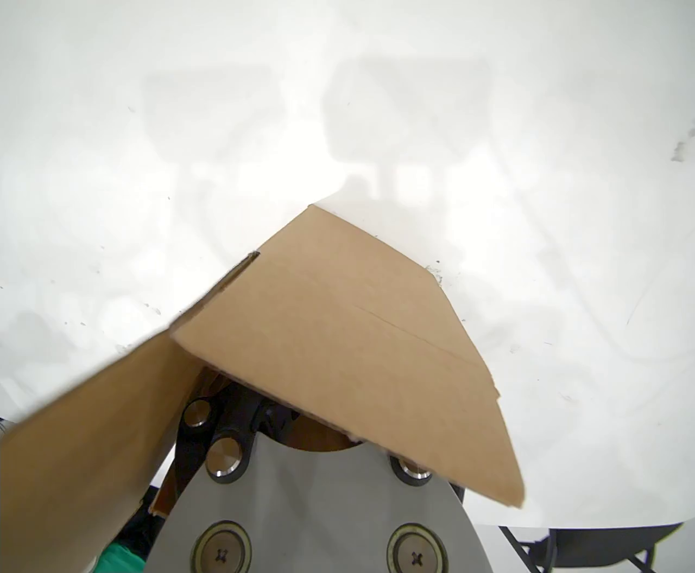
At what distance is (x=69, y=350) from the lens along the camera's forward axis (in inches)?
9.54

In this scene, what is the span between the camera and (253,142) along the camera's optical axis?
0.14m

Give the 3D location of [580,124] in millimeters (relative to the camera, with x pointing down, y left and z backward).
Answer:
(-74, -121, -116)

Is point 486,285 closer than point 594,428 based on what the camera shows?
Yes

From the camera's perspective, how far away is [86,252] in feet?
0.62

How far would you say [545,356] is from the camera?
171 millimetres

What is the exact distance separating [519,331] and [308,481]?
0.17 metres

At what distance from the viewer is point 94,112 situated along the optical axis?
146 millimetres

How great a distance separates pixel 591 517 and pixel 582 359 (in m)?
0.25

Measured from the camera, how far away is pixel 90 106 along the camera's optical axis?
5.70 inches

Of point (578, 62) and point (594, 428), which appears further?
point (594, 428)

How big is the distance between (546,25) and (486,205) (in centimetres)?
8.3

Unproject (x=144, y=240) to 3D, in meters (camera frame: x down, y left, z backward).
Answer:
(-0.024, 0.128, -0.177)

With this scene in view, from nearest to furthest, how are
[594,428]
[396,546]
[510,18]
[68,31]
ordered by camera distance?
[396,546], [510,18], [68,31], [594,428]

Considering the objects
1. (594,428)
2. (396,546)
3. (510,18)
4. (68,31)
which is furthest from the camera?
(594,428)

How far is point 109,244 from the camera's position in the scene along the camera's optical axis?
0.601ft

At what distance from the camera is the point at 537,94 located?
11.4 centimetres

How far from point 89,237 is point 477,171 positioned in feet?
0.83

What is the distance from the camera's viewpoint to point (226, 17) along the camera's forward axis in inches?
4.69

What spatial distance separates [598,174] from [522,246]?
5.0cm

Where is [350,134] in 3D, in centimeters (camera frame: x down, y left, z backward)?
(-7.3, -0.9, -13.4)

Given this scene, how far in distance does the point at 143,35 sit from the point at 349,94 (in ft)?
0.36

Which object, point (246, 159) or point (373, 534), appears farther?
point (246, 159)
